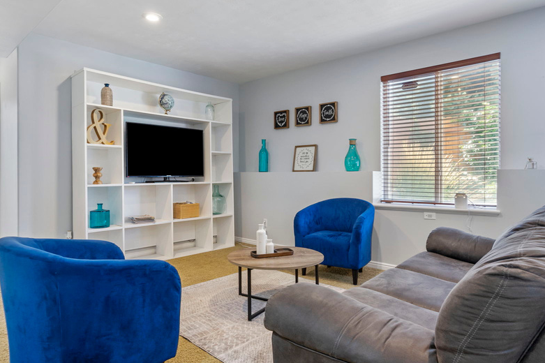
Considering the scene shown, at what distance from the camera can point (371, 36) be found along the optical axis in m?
3.77

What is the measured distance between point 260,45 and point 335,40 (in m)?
0.83

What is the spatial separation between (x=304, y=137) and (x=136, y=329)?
369 cm

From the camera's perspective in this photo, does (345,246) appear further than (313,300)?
Yes

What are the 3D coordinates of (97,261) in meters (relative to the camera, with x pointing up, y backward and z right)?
(-0.33, -1.46, -0.72)

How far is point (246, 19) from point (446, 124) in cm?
230

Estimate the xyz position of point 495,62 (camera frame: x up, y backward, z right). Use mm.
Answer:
(1146, -3433, 2139)

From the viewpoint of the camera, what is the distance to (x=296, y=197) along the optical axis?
467 centimetres

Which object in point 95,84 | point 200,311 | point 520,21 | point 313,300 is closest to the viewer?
point 313,300

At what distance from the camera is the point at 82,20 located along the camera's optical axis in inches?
130

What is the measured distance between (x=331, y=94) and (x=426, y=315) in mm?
3438

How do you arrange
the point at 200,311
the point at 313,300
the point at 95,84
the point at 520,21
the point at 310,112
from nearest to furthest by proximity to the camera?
1. the point at 313,300
2. the point at 200,311
3. the point at 520,21
4. the point at 95,84
5. the point at 310,112

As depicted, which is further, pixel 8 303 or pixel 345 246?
pixel 345 246

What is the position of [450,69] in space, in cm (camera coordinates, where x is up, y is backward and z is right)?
(116, -370, 184)

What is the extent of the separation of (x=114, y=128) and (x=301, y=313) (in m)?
3.55

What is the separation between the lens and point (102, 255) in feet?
6.67

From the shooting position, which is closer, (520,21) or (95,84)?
(520,21)

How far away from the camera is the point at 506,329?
0.88 m

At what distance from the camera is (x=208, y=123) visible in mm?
4853

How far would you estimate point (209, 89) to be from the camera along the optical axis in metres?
5.32

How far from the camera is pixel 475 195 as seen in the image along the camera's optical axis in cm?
357

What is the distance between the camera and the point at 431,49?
12.4ft

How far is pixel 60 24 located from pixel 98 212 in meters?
1.93
